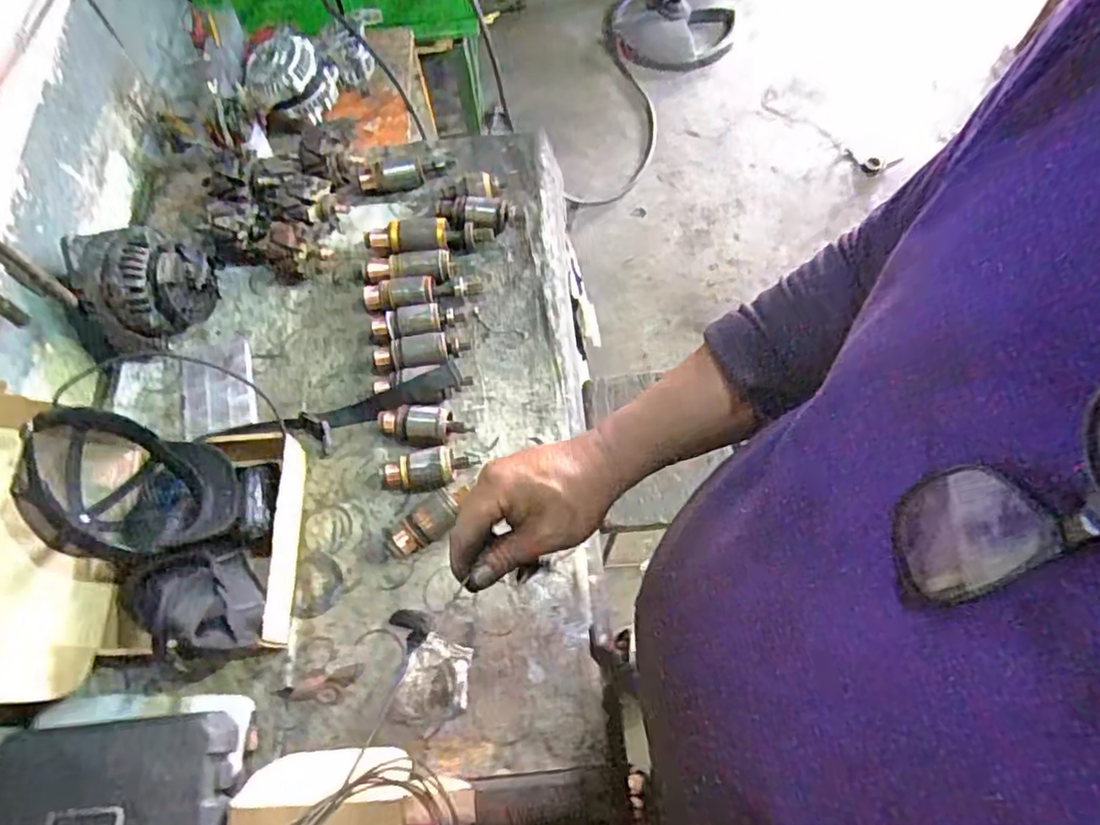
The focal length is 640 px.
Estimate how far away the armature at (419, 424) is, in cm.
90.9
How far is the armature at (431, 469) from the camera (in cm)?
87.9
